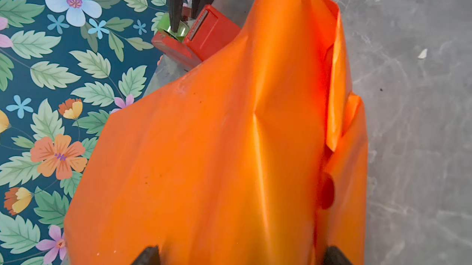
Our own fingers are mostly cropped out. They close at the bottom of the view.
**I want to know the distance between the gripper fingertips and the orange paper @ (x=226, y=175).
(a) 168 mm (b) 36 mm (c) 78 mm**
b

